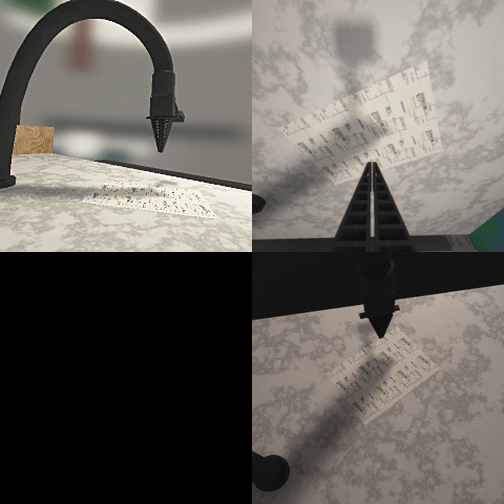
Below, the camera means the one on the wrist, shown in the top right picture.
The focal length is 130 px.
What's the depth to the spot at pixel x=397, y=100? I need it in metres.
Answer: 0.234 m
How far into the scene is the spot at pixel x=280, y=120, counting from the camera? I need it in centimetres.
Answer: 23.8 cm
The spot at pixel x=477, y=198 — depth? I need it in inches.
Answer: 17.5 in
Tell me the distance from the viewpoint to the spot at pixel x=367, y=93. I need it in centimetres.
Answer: 22.3 cm
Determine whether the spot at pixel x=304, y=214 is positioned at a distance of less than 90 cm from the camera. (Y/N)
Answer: Y
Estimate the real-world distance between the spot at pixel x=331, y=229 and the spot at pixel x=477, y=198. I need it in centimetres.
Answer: 57.2 cm
